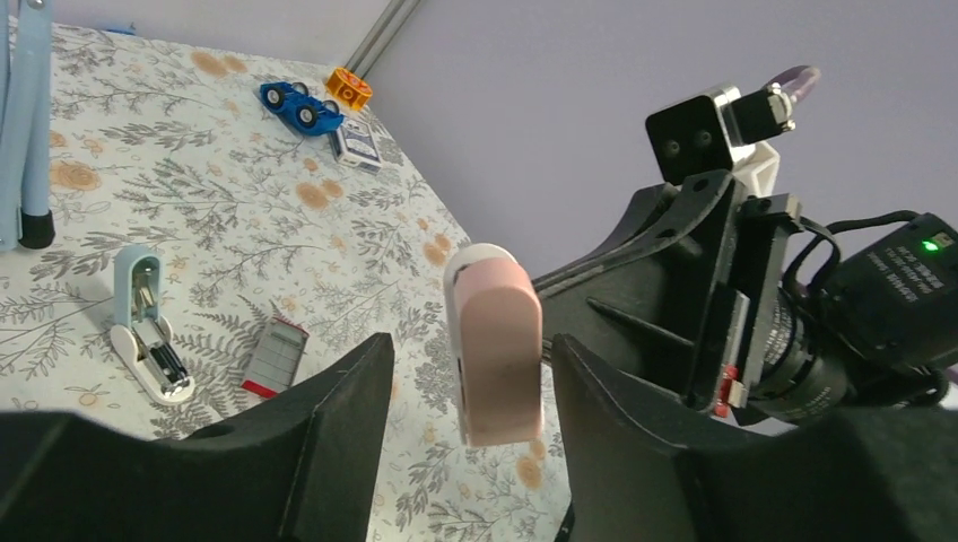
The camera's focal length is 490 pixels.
Measure the pink mini stapler for me, longest side. Reply in plain English. -> In the real world, the longest dimension of the pink mini stapler is about 6 centimeters.
Is the pink mini stapler's width under 4 centimeters? Answer yes or no. -> Yes.
